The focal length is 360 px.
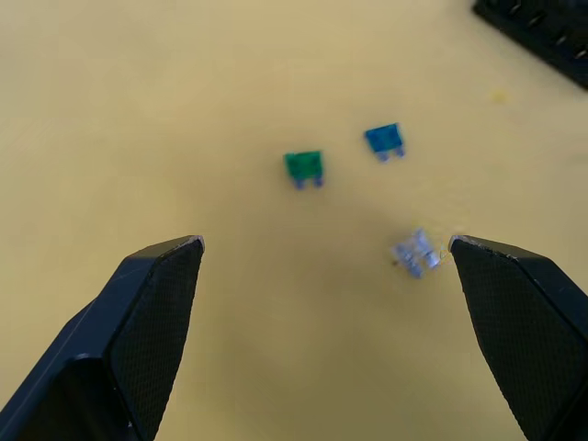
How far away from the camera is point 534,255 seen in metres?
0.076

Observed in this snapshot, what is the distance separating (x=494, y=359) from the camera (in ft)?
0.267

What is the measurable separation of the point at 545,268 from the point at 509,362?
0.021 meters

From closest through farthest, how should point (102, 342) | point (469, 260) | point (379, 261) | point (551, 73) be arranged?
point (102, 342), point (469, 260), point (379, 261), point (551, 73)

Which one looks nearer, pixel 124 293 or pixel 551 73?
pixel 124 293

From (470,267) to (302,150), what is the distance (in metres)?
0.113

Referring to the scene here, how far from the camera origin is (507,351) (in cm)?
7.6

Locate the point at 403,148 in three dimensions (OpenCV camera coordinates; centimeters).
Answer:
(6.1, -3.4, 19.1)

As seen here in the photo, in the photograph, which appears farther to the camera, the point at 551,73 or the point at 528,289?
the point at 551,73

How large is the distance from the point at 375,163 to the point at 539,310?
12.9cm

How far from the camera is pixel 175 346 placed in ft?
0.261

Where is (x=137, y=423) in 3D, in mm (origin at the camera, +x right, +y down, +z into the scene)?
(-26, 37, 62)

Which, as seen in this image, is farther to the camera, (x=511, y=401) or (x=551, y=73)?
(x=551, y=73)

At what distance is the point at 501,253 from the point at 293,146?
12.4 centimetres

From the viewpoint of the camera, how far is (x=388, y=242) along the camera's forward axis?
16.6cm

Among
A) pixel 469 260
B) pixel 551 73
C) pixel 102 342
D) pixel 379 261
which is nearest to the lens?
pixel 102 342

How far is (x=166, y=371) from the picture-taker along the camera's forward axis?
7.4 cm

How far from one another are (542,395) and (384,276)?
0.089 metres

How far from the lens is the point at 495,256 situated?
3.16 inches

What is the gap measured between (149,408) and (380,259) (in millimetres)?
116

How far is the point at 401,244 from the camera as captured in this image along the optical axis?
164mm

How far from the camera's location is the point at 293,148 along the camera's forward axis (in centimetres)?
18.6

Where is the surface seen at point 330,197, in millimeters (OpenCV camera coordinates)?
(21, -8, 176)
